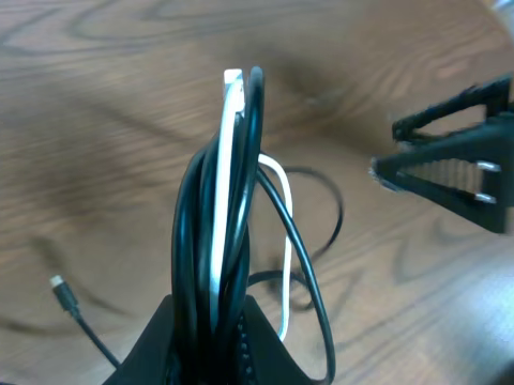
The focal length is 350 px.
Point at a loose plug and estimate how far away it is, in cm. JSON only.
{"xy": [59, 289], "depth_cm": 32.8}
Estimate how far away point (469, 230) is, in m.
0.481
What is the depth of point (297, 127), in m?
0.470
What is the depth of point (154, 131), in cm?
41.4
